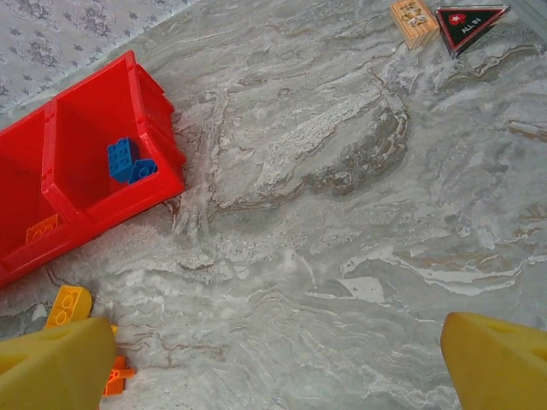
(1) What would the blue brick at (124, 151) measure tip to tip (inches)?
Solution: 2 in
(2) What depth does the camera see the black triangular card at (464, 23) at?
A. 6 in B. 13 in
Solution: B
